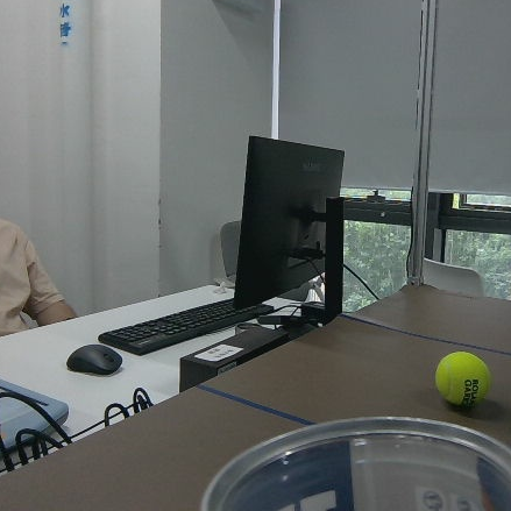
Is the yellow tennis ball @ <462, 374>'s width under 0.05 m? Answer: no
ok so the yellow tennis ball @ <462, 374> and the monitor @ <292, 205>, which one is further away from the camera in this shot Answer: the monitor
